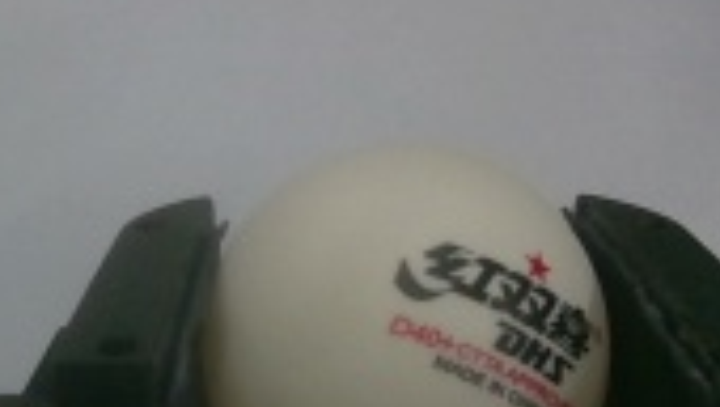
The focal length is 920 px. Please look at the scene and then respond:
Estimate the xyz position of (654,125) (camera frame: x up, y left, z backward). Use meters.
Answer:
(0.026, -0.097, -0.312)

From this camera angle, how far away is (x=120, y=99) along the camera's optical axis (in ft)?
0.836

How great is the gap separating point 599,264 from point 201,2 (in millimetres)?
228

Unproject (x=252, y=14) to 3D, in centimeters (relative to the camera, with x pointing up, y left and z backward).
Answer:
(6.0, 3.5, -29.0)

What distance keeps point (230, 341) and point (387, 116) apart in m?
0.206

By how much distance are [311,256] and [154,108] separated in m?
0.193

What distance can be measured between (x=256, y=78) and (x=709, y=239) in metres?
0.146

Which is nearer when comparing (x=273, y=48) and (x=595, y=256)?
(x=595, y=256)

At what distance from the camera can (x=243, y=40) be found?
282 millimetres

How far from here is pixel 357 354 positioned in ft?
0.230

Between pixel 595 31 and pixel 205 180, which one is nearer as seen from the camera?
pixel 205 180

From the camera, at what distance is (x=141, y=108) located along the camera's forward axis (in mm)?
255

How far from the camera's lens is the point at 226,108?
0.865 ft

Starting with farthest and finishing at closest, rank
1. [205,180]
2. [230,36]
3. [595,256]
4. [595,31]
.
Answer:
[595,31] > [230,36] > [205,180] > [595,256]

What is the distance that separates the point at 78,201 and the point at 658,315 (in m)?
0.185

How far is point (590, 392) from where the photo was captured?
76 millimetres

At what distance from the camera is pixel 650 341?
0.072 metres

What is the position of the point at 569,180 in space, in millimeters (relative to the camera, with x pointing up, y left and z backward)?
(7, -63, -285)

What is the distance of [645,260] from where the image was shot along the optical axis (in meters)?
0.078

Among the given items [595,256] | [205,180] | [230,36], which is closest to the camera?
[595,256]

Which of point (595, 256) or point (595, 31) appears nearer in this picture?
point (595, 256)

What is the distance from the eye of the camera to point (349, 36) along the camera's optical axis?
297 millimetres

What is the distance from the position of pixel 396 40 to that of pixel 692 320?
0.241 metres
